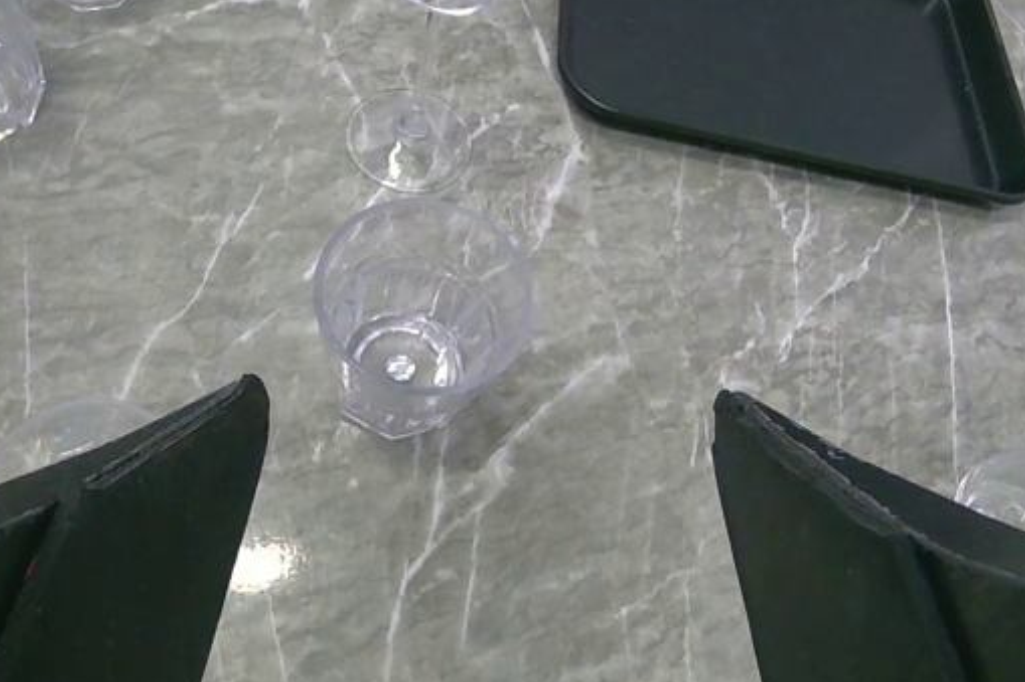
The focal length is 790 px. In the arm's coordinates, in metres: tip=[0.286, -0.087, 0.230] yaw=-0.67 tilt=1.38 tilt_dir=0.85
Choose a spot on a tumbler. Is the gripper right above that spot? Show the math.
Tumbler: at (421, 312)
Going straight down, the gripper lands at: (373, 582)
Gap right in the picture ≈ 0.010 m
Gap up in the picture ≈ 0.128 m
Picture right, in the arm's axes = (cos(yaw), sin(yaw)) = (cos(-0.67), sin(-0.67)) = (0.784, -0.621)
Picture up, in the arm's axes = (-sin(yaw), cos(yaw)) = (0.621, 0.784)
Move = gap right · picture right + gap up · picture up = 0.010 · (0.784, -0.621) + 0.128 · (0.621, 0.784) = (0.087, 0.094) m
New position = tip + move = (0.286, -0.087) + (0.087, 0.094) = (0.373, 0.007) m
Length of the move = √(0.087² + 0.094²) = 0.128 m
Lined up (within 0.02 m)? 0.128 ≥ 0.02, so no
